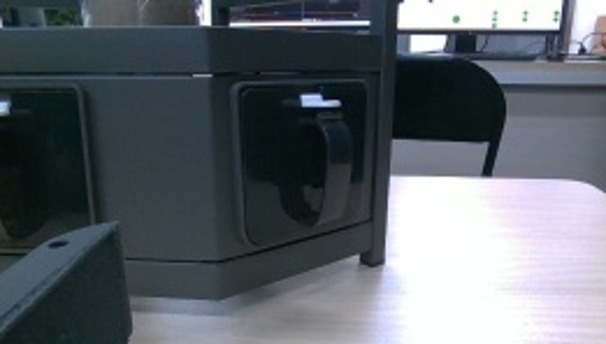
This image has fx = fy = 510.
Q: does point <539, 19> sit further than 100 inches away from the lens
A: no
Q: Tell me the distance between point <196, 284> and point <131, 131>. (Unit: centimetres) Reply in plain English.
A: Point <131, 131> lies at a distance from point <196, 284> of about 5.0 centimetres.
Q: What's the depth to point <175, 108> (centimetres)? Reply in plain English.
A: Point <175, 108> lies at roughly 14.7 centimetres from the camera.
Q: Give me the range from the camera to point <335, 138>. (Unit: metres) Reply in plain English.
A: The z-distance from the camera to point <335, 138> is 0.150 metres.
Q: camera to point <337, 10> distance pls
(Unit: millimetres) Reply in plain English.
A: Point <337, 10> lies at roughly 1887 millimetres from the camera.
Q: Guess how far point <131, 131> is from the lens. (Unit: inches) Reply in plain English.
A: Along the camera's viewing axis, point <131, 131> is 6.0 inches out.
